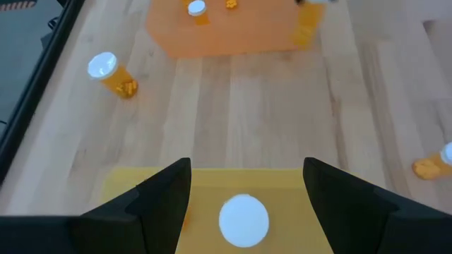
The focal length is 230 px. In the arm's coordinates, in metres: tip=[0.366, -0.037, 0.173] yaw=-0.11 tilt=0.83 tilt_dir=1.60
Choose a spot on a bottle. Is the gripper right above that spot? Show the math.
Bottle: pixel (107, 71)
Where the gripper would land: (258, 204)
Gap right in the picture ≈ -0.195 m
Gap up in the picture ≈ 0.180 m
Picture right, in the arm's axes = (cos(yaw), sin(yaw)) = (cos(-0.11), sin(-0.11)) = (0.994, -0.110)
Picture up, in the arm's axes = (-sin(yaw), cos(yaw)) = (0.110, 0.994)
Move = gap right * picture right + gap up * picture up = -0.195 * (0.994, -0.110) + 0.180 * (0.110, 0.994) = (-0.174, 0.200) m
Target = tip + move = (0.366, -0.037) + (-0.174, 0.200) = (0.192, 0.163) m
Length of the move = sqrt((-0.174)^2 + 0.200^2) = 0.265 m
Lined up (within 0.02 m)? 0.265 >= 0.02, so no
